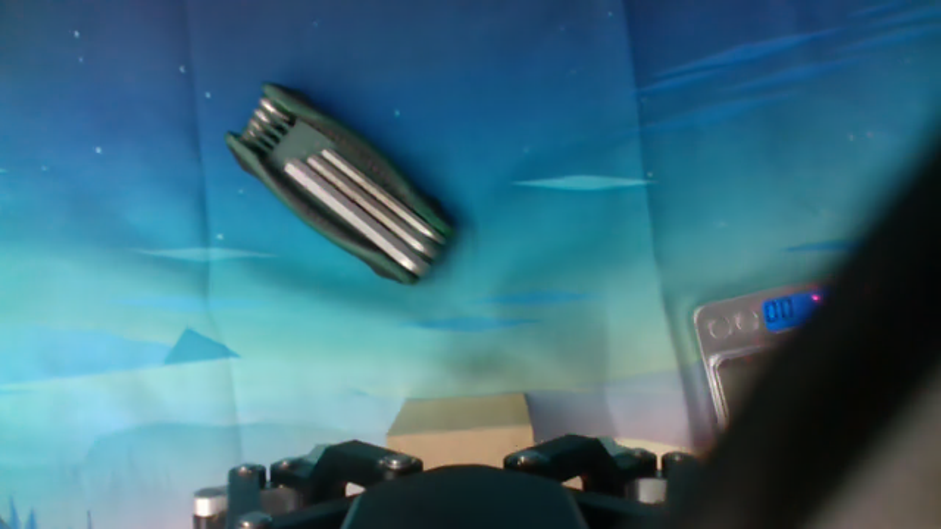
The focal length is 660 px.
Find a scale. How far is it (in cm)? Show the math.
Location: (743, 324)
Edge pixels: (703, 305), (770, 356)
Size in the image = √((770 - 703)² + (356 - 305)²) = 84 px
True size ≈ 3.7 cm
Distance = focal length · true size / size in the image = 660 · 3.7 / 84 = 29.1 cm
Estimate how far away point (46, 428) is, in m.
0.324
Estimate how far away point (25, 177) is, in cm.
32.5
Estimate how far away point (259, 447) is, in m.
0.321
